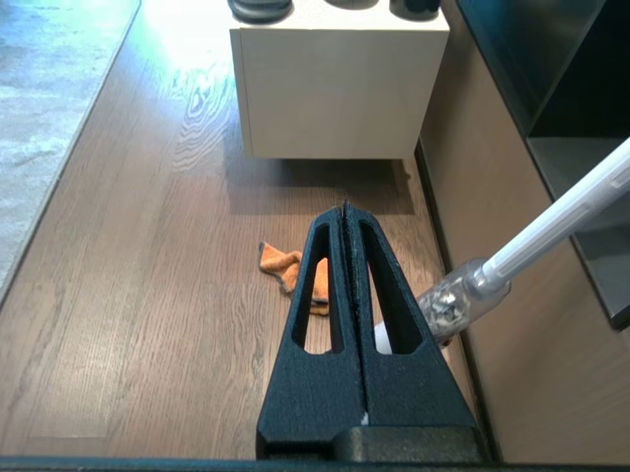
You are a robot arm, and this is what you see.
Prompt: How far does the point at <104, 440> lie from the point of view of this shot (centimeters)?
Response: 67.7 centimeters

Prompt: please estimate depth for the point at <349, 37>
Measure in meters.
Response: 0.726 meters

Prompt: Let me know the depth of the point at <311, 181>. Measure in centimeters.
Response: 105.1 centimeters

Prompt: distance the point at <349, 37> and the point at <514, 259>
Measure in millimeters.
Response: 481 millimeters

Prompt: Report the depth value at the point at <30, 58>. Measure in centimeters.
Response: 131.7 centimeters

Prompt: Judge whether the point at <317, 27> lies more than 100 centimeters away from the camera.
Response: nope

